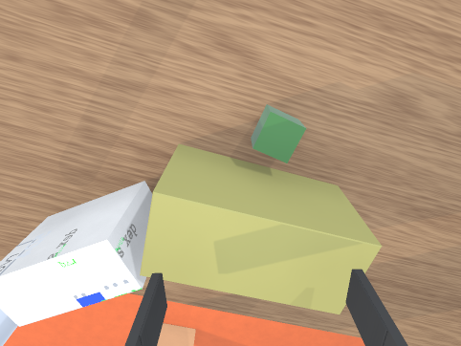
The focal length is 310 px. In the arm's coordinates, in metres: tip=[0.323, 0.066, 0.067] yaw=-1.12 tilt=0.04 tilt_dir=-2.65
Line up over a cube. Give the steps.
Cube: pixel (277, 134)
Going straight down, the gripper lands at: (254, 268)
Error right in the image ≈ 0.018 m
Error up in the image ≈ 0.065 m
Image right, in the arm's axes = (cos(yaw), sin(yaw)) = (cos(-1.12), sin(-1.12)) = (0.436, -0.900)
Image up, in the arm's axes = (-sin(yaw), cos(yaw)) = (0.900, 0.436)
Move = error right * image right + error up * image up = 0.018 * (0.436, -0.900) + 0.065 * (0.900, 0.436) = (0.066, 0.012) m
Goal = tip + move = (0.323, 0.066) + (0.066, 0.012) = (0.389, 0.078) m
Length of the move = sqrt(0.066^2 + 0.012^2) = 0.067 m
Already lined up (within 0.02 m)? 0.067 >= 0.02, so no
